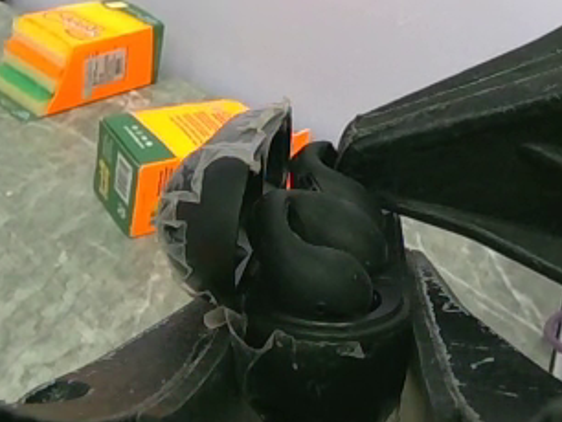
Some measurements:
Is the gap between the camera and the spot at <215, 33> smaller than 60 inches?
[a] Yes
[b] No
[a] Yes
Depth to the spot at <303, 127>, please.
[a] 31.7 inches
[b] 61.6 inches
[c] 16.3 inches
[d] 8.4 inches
[a] 31.7 inches
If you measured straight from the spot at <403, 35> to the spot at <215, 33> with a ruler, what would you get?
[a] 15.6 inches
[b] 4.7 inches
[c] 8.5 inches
[c] 8.5 inches
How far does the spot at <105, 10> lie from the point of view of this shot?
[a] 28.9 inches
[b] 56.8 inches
[a] 28.9 inches
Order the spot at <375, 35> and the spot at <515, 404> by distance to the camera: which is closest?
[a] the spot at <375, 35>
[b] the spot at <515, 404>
[b] the spot at <515, 404>
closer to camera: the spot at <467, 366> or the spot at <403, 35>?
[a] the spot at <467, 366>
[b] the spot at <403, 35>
[a] the spot at <467, 366>
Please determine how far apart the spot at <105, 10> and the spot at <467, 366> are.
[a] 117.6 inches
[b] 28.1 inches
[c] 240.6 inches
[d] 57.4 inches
[b] 28.1 inches
